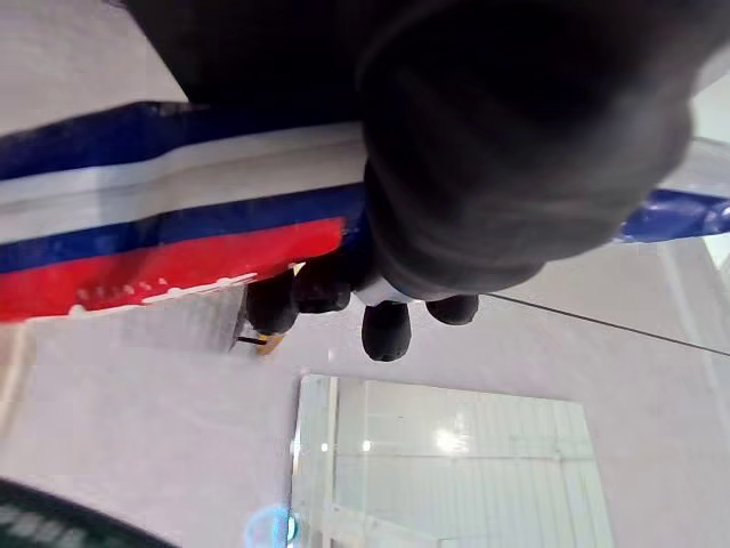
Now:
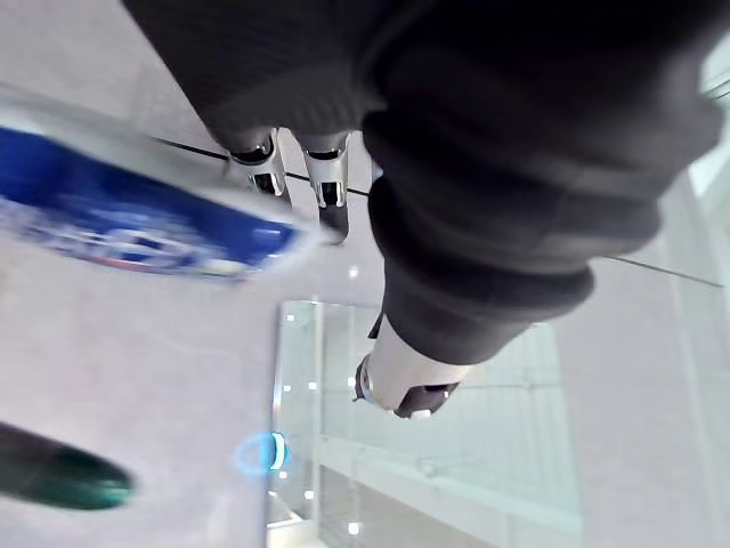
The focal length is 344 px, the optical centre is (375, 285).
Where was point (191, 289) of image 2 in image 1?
[211, 365]
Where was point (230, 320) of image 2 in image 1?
[247, 398]
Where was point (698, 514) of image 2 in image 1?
out of view
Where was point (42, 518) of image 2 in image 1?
out of view
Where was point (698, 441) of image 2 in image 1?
out of view
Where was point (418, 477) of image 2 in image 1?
out of view
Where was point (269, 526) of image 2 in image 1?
out of view
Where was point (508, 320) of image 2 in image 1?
moved
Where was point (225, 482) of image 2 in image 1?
out of view
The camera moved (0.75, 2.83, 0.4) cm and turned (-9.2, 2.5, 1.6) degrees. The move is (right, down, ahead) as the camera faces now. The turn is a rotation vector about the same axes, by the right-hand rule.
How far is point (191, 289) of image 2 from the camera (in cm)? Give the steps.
In image 1: (211, 365)
Lens distortion: small
Corrected for the turn = (211, 365) rotated by (9.2, -2.5, -1.6) degrees = (198, 314)
Disparity in y = 314 − 289 = 25 px
Pixels from centre = 314 − 285 = 29 px
Depth = (focal length × move down − pixels from centre × move ahead) / disparity = (344 × 2.83 − 29 × 0.4) / 25 = (973.52 − 11.6) / 25 = 961.92 / 25 = 38.5 cm
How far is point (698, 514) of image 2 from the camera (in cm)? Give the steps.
In image 1: out of view, so can't triangulate
Depth by eye ≈ 81.2 cm
